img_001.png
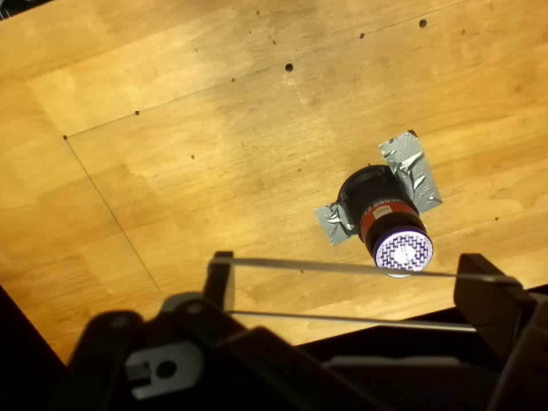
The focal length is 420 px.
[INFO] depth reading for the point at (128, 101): 51.4 centimeters
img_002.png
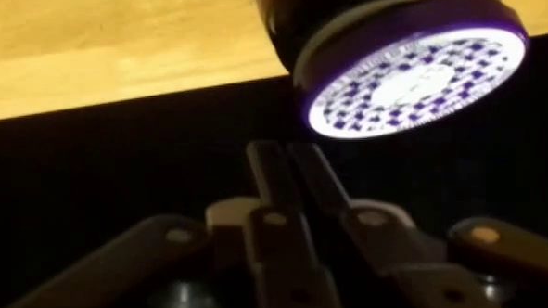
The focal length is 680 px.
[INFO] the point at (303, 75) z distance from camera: 18.8 centimeters
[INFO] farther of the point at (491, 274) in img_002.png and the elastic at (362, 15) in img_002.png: the elastic at (362, 15) in img_002.png
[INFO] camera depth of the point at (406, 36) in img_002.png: 17.7 centimeters
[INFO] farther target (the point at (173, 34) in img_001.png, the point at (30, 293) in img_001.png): the point at (30, 293) in img_001.png
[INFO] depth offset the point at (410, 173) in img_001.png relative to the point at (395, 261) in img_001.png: 9.6 centimeters
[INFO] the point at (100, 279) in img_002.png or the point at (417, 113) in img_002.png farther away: the point at (417, 113) in img_002.png
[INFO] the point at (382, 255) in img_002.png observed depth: 11.5 centimeters
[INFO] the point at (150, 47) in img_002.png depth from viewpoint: 40.1 centimeters
